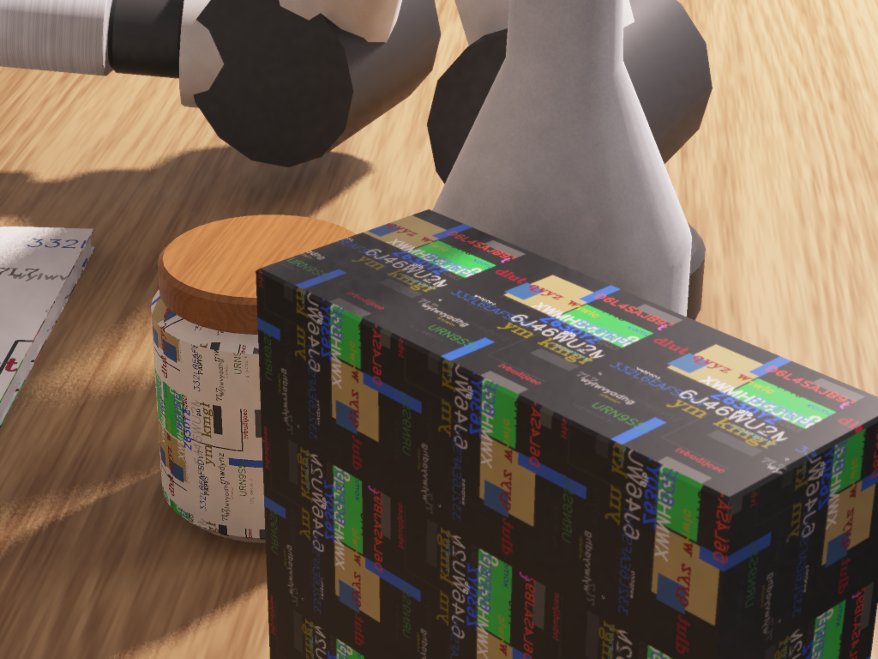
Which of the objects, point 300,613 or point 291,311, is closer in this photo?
point 291,311

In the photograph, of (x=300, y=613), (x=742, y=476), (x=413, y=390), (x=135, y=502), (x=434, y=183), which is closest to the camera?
(x=742, y=476)

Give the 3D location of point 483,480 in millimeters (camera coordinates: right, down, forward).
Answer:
(10, 33, 430)

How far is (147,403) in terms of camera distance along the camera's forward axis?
852 millimetres

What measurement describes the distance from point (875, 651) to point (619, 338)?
0.978 feet

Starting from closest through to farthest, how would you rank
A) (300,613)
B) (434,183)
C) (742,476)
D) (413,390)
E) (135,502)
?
(742,476) → (413,390) → (300,613) → (135,502) → (434,183)

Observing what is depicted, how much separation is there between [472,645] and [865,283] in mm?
567

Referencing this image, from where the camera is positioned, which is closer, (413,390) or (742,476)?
(742,476)

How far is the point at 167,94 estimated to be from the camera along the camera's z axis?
1219 mm

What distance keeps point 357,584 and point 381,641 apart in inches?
0.59

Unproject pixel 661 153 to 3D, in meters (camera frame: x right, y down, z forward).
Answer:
(0.101, -0.080, 0.884)

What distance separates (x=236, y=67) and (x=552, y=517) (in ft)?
2.13

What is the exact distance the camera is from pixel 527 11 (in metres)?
0.52

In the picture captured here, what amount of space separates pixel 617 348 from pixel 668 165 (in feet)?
2.28

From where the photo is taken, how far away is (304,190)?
1.08 metres

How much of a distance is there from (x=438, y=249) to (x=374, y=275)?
0.02 m

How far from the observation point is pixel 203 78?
3.396 ft

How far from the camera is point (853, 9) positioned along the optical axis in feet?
4.59

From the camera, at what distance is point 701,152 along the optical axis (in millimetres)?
1136

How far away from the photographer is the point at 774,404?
410 millimetres

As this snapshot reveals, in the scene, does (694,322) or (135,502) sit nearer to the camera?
(694,322)

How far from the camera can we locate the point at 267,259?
0.73 m

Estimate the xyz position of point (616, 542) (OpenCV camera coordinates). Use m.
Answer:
(0.037, 0.044, 0.403)
